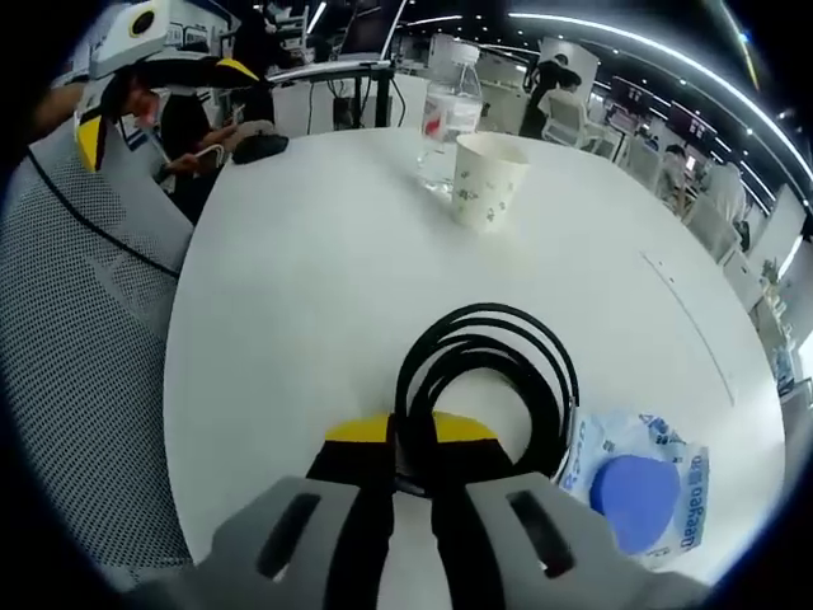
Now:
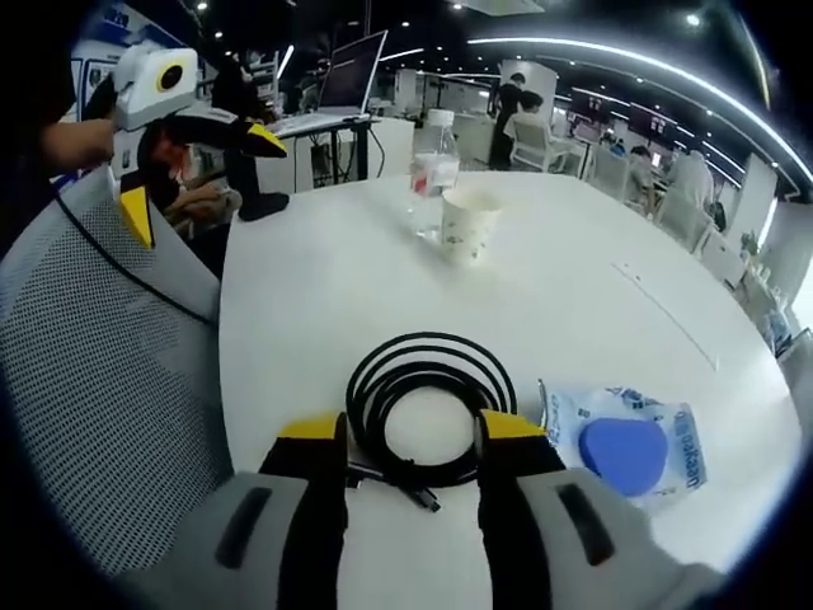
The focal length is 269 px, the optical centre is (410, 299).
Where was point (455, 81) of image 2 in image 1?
[492, 52]
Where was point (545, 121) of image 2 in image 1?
[582, 102]
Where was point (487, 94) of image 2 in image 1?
[524, 69]
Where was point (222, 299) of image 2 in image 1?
[192, 246]
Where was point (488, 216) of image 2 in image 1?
[511, 169]
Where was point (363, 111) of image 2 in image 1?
[383, 57]
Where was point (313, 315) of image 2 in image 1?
[278, 270]
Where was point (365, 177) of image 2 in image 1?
[381, 127]
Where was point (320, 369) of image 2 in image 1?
[271, 339]
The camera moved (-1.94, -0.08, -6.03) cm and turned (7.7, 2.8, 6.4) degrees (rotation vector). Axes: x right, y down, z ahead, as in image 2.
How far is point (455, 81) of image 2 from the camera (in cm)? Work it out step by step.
Same point in image 1: (492, 52)
Lens distortion: too large to triangulate
Estimated depth ≈ 424.1 cm
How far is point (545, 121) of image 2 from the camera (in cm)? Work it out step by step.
Same point in image 1: (582, 102)
Lens distortion: too large to triangulate
Estimated depth ≈ 199.3 cm
